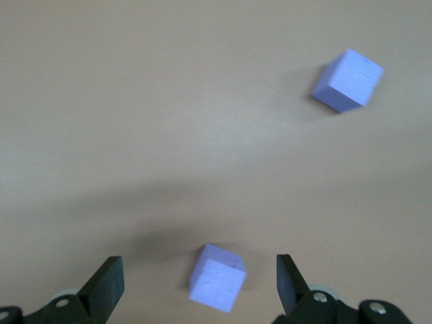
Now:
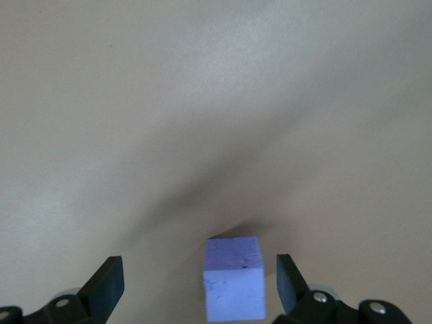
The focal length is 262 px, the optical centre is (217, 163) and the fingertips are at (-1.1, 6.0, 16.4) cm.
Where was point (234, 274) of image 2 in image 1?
[225, 269]
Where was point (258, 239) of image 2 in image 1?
[241, 257]
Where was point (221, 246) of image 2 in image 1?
[216, 250]
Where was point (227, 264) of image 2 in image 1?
[222, 261]
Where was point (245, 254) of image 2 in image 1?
[233, 261]
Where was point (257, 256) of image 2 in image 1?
[242, 265]
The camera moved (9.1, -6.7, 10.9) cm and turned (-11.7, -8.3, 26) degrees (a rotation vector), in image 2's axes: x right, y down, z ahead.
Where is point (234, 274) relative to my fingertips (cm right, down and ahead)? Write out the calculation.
Same point in image 1: (225, 269)
Lens distortion: small
Without the rotation = (225, 269) rotated by (11.7, 8.3, -26) degrees = (294, 192)
Parallax in y = 192 - 274 = -82 px
Pixels from centre = 192 - 163 = 29 px
Depth = (focal length * move down - pixels from centre * move ahead) / parallax = (262 * (-6.7) - 29 * 10.9) / (-82) = (-1755.4 - 316.1) / (-82) = -2071.5 / (-82) = 25.3 cm
Right of the camera = (x - centre x) * depth / focal length = (234 - 217) * 25.3 / 262 = 1.6 cm
Down from the camera = (y - centre y) * depth / focal length = (274 - 163) * 25.3 / 262 = 10.7 cm
From the fingertips = (right, down, depth) - fingertips = (1.6, 10.7, 25.3) - (-1.1, 6.0, 16.4) = (2.7, 4.7, 8.9) cm
Between the fingers? no
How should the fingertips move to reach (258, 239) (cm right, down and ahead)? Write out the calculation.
Same point in image 1: (241, 257)
Lens distortion: small
Without the rotation = (241, 257) rotated by (11.7, 8.3, -26) degrees = (304, 176)
Parallax in y = 176 - 239 = -63 px
Pixels from centre = 176 - 163 = 13 px
Depth = (focal length * move down - pixels from centre * move ahead) / parallax = (262 * (-6.7) - 13 * 10.9) / (-63) = (-1755.4 - 141.7) / (-63) = -1897.1 / (-63) = 30.1 cm
Right of the camera ≈ 4.8 cm
Down from the camera ≈ 8.9 cm
From the fingertips = (right, down, depth) - fingertips = (4.8, 8.9, 30.1) - (-1.1, 6.0, 16.4) = (5.9, 2.9, 13.7) cm
Between the fingers? no
